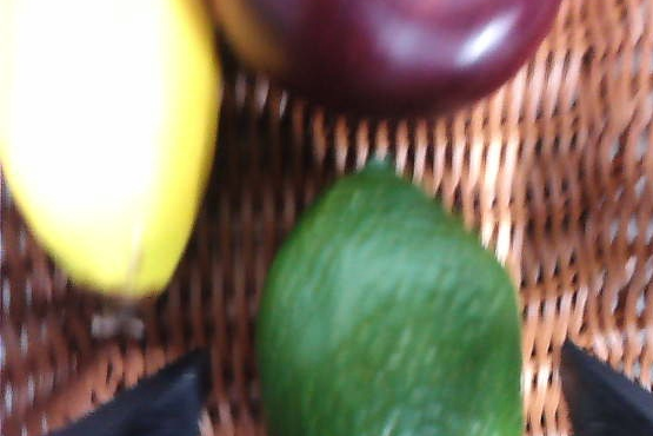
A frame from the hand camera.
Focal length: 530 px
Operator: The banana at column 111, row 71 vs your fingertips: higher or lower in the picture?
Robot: Higher
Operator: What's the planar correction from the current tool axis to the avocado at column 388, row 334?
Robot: 0.000 metres left, then 0.020 metres up
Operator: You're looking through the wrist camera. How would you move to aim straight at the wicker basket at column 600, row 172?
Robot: 0.057 metres right, then 0.035 metres up
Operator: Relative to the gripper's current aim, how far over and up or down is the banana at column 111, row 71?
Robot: 0.049 metres left, then 0.064 metres up
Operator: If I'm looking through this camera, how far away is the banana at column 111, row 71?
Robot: Approximately 0.094 metres
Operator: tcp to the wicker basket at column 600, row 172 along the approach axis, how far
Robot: Approximately 0.037 metres
